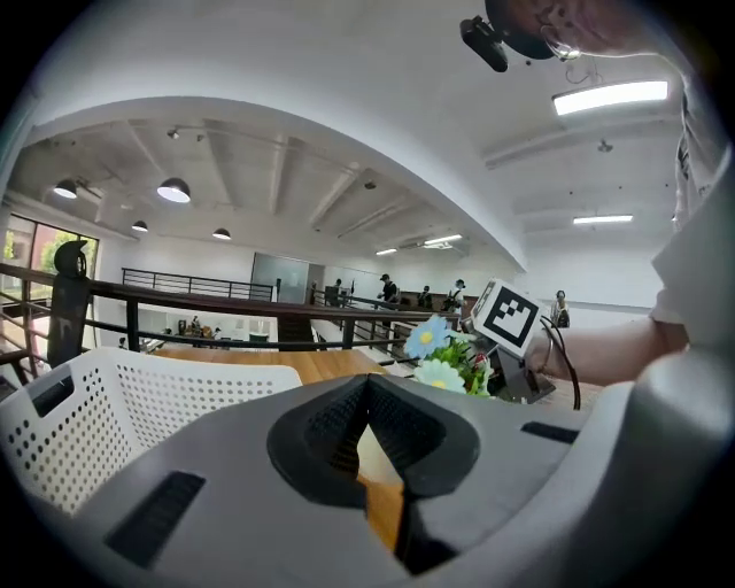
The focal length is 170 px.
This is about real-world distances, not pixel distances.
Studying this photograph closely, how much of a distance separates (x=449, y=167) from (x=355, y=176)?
2.201 m

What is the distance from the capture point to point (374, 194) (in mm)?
3886

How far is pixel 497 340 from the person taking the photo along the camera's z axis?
159 mm

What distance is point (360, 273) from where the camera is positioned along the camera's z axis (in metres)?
6.424

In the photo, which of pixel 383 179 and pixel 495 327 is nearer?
pixel 495 327

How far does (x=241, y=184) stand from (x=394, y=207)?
4192 millimetres

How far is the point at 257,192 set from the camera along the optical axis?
13.586 ft

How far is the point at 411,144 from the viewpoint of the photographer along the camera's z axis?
4.237 feet

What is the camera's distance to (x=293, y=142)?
246.4 centimetres

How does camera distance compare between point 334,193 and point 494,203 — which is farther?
point 334,193

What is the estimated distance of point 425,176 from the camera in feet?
4.407

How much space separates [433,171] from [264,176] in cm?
412.6

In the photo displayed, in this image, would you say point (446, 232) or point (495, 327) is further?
point (446, 232)

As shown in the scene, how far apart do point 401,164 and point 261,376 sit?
1558 mm

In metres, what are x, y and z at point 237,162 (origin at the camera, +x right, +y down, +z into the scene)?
(-2.907, -2.925, 2.854)

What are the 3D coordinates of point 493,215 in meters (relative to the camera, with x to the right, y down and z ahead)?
(1.983, -1.172, 2.199)

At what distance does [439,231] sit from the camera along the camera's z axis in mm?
4906
